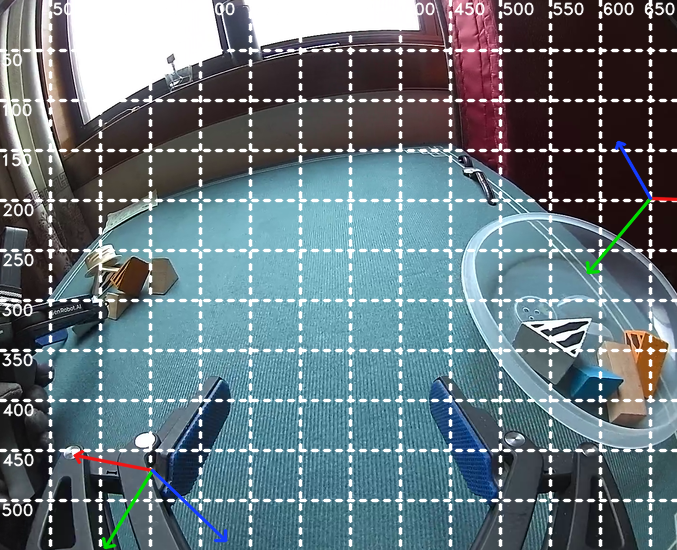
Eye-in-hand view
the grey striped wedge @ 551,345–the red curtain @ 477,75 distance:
46 cm
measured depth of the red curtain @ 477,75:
37 cm
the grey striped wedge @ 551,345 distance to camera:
13 cm
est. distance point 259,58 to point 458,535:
78 cm
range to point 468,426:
7 cm
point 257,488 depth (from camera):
12 cm
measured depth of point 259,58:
50 cm
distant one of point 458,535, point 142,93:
point 142,93
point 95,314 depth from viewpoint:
22 cm
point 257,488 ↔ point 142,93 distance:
84 cm
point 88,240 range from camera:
62 cm
